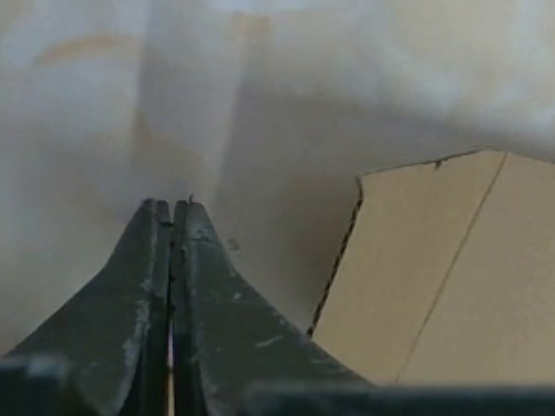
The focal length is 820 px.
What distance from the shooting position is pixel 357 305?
17.7 centimetres

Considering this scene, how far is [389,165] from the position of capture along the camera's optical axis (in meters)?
0.173

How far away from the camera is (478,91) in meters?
0.177

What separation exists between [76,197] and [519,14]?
10.0cm

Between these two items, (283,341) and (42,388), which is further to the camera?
(283,341)

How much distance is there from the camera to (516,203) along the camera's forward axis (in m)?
0.188

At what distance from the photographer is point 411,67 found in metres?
0.169

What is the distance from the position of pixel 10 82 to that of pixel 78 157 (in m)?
0.018

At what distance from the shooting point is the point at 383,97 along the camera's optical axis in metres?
0.168

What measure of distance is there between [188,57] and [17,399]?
0.397 ft

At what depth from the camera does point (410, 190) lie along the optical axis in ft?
0.577

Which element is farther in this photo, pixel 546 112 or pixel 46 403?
pixel 546 112

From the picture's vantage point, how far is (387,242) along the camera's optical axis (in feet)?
0.579

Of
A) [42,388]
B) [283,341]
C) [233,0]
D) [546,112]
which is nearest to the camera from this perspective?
[42,388]

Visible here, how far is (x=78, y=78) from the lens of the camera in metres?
0.141

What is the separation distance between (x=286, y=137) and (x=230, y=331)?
0.076 meters

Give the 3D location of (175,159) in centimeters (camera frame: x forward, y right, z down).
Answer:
(15.3, -1.9, -0.9)

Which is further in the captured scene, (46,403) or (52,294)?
(52,294)

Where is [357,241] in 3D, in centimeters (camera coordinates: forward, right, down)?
(17.4, 1.6, 0.6)

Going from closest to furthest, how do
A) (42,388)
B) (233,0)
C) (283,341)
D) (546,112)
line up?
(42,388), (283,341), (233,0), (546,112)

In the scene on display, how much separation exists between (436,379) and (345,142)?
2.34 inches

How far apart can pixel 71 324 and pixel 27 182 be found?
59 mm

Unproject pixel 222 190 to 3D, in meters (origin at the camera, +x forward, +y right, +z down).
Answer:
(0.158, -0.011, -0.004)
